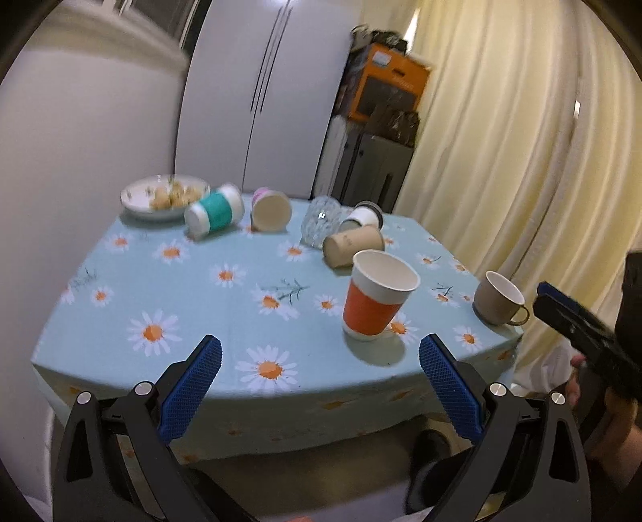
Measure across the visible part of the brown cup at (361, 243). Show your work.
Actual size: about 10.4 cm
Endpoints: (324, 255), (383, 237)
Apparent size = sqrt((383 - 324)^2 + (255 - 237)^2) = 62 px
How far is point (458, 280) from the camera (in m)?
0.495
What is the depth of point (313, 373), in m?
0.236
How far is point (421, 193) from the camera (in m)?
1.308
